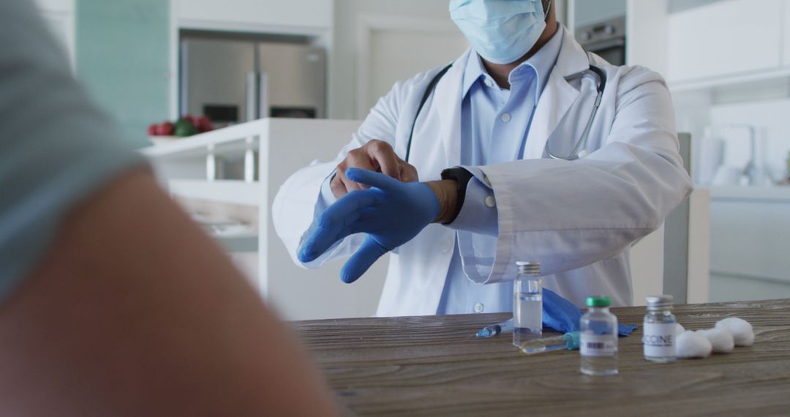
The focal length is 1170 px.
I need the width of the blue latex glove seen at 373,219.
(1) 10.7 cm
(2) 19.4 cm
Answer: (1)
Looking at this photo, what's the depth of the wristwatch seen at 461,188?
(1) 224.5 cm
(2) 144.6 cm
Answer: (2)
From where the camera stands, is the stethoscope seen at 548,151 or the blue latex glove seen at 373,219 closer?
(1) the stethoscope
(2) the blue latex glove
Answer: (2)
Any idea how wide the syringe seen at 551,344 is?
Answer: 1.4 cm
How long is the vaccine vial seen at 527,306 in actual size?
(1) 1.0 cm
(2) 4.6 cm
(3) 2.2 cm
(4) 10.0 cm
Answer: (4)
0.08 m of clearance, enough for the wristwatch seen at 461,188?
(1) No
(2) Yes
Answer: (2)
